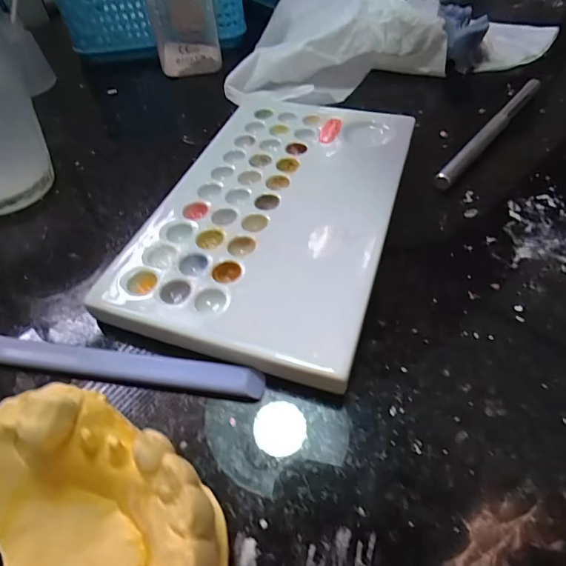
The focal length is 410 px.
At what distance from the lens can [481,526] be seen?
0.340ft

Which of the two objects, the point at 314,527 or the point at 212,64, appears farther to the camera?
the point at 212,64

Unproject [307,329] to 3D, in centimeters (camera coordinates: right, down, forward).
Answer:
(0.8, 1.5, 13.5)

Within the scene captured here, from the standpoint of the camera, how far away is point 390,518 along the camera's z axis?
106 mm

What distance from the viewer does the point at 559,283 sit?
0.153 meters

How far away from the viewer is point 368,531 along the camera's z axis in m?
0.104

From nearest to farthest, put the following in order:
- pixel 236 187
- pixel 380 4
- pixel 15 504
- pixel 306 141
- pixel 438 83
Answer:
pixel 15 504 → pixel 236 187 → pixel 306 141 → pixel 380 4 → pixel 438 83

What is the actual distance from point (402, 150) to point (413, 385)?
0.374 ft

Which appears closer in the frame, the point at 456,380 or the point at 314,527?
the point at 314,527

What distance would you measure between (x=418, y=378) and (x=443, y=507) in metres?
0.037

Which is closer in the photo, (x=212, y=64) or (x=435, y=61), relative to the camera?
(x=435, y=61)

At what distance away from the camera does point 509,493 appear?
108 millimetres

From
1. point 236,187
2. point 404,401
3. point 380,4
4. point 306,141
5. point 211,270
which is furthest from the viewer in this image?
point 380,4

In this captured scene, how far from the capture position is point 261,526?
0.106 meters

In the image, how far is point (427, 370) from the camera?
0.132 m

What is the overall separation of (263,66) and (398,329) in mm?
185

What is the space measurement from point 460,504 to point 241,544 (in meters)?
0.057

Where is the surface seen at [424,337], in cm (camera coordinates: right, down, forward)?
(4.8, 1.9, 14.0)

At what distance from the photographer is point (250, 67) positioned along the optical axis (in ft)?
0.817

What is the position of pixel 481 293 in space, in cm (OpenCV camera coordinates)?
(7.2, 0.4, 15.0)

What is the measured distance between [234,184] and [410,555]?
14.8 centimetres

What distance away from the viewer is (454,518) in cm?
10.5

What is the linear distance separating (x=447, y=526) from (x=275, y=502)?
4.4 cm
